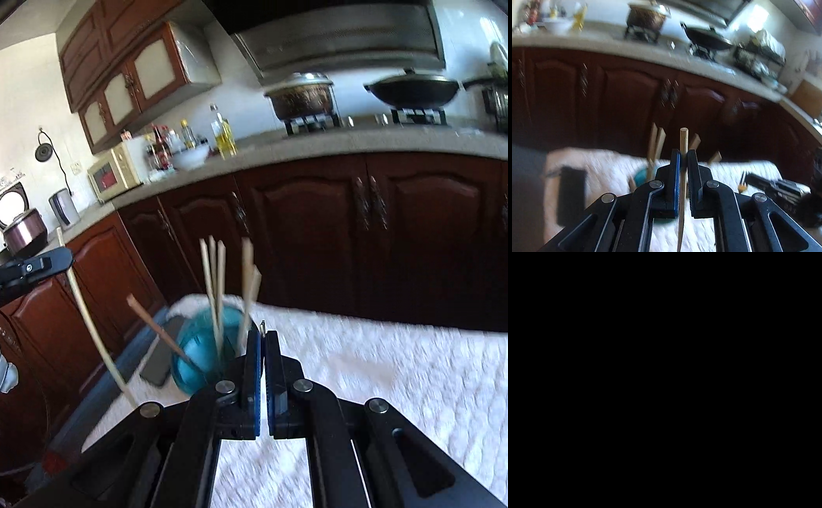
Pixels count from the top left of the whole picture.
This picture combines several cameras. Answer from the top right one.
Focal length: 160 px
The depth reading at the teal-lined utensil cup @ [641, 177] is 30.1 cm.
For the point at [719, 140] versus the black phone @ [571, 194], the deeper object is the point at [719, 140].
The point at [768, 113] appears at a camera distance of 96.6 cm.
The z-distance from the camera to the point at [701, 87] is 75.4 cm.
